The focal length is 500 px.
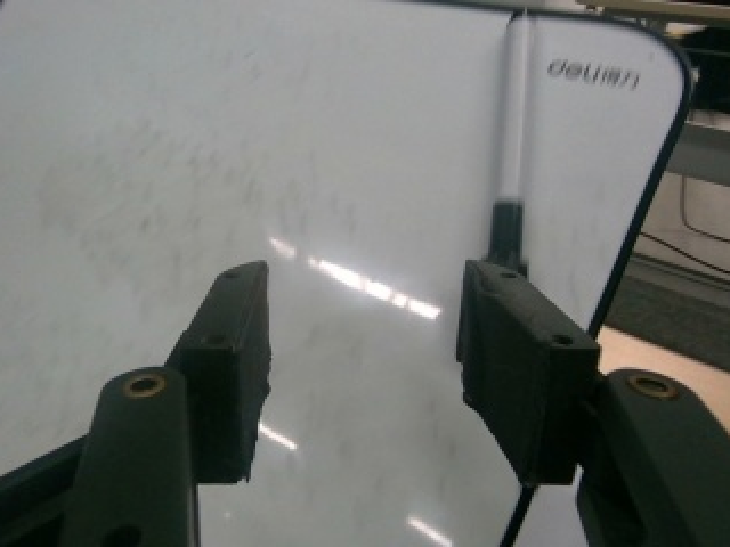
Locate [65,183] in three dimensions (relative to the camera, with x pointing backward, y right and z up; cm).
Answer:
(-25.0, -16.0, 4.8)

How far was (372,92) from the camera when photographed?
207 millimetres

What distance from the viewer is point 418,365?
172 mm

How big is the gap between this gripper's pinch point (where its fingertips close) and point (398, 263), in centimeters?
7.3

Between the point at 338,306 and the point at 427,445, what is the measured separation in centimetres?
5.8

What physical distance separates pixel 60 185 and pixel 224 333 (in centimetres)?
23.1

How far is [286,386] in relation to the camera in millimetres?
184

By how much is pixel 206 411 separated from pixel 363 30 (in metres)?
0.193

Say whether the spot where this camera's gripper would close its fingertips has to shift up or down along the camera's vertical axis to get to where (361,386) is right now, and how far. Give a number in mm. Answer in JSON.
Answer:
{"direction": "down", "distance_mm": 33}

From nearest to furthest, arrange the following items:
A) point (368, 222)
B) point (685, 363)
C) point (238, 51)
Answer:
point (368, 222), point (238, 51), point (685, 363)

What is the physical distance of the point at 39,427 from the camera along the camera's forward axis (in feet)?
0.699

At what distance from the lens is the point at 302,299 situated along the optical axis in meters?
0.191

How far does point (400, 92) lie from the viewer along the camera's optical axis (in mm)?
203

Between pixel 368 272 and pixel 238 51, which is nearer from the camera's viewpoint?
pixel 368 272

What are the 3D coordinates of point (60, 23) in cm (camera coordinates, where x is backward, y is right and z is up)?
(-28.8, -18.8, 15.5)

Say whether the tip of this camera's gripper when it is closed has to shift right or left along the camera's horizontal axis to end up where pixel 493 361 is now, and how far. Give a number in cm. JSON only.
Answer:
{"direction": "right", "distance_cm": 2.4}

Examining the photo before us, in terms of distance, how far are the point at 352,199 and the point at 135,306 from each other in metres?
0.109

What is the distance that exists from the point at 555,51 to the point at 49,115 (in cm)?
26.4

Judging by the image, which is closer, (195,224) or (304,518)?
(304,518)

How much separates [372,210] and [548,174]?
0.063 m

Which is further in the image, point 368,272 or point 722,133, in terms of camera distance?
point 722,133

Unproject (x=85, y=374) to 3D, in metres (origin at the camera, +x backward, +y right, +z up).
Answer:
(-0.213, -0.126, -0.046)

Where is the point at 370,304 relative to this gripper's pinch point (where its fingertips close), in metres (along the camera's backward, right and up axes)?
(-0.070, 0.003, -0.005)

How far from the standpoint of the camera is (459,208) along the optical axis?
0.183 metres

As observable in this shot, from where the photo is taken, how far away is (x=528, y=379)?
0.080 meters

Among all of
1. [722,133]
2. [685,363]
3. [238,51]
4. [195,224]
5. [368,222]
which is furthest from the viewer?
[722,133]

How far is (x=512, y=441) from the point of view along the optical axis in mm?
85
